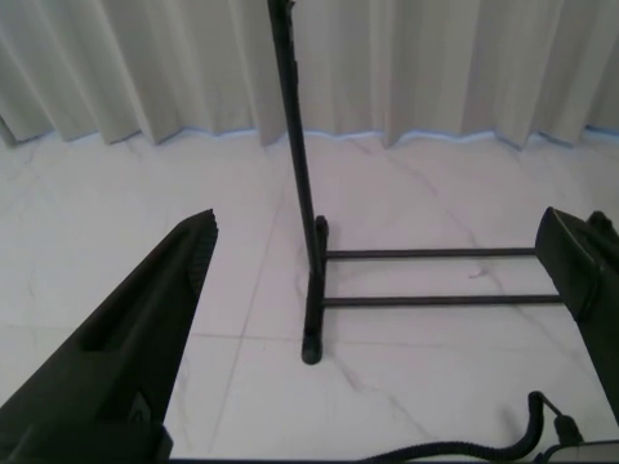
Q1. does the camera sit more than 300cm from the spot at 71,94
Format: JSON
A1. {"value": false}

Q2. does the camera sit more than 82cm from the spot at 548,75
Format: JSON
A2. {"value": true}

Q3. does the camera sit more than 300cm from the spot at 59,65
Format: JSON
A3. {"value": false}

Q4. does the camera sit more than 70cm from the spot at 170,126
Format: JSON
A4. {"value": true}

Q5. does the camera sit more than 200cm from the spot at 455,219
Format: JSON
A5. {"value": false}

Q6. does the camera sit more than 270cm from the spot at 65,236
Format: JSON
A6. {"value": false}

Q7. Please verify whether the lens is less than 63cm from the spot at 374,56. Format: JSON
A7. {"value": false}

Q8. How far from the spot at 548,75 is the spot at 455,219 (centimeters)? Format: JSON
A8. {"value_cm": 53}

